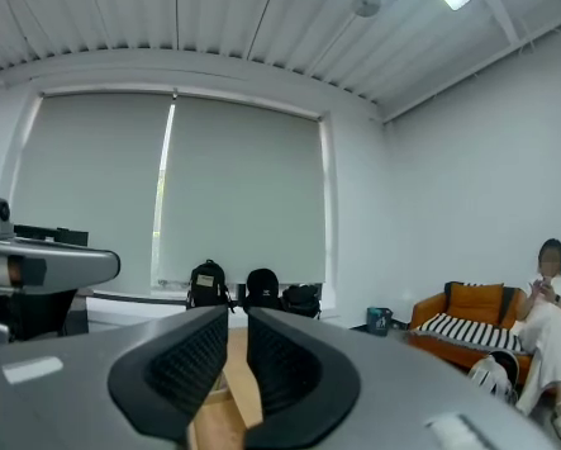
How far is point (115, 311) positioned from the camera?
1.151 meters

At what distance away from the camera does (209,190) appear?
1.742m

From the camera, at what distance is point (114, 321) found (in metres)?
1.113

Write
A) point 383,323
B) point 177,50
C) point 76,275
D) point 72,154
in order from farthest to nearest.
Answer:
point 383,323 > point 177,50 > point 72,154 > point 76,275

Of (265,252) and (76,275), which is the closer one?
(76,275)

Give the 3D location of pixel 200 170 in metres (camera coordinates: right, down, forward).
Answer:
(-0.770, -0.539, 1.718)

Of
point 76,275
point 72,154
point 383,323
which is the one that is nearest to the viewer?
point 76,275

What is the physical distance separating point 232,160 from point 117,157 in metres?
1.190

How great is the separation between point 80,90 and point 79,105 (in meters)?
0.204

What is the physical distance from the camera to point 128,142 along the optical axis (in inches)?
56.26

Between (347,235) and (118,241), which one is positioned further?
(347,235)

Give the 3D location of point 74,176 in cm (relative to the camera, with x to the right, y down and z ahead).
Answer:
(-199.7, -46.6, 117.6)

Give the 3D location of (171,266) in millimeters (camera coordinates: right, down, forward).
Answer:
(-993, 404, 1570)

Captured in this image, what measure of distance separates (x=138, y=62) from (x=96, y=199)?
1.518 m

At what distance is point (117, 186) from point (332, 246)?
2.312m

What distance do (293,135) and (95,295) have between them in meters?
2.751

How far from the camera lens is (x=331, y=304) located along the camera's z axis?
2.013 metres

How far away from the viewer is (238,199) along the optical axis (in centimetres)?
184.7

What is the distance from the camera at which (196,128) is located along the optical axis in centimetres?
172.3

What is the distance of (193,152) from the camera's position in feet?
5.566

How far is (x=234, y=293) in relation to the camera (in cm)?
184.5

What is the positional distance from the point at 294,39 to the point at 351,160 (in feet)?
4.770
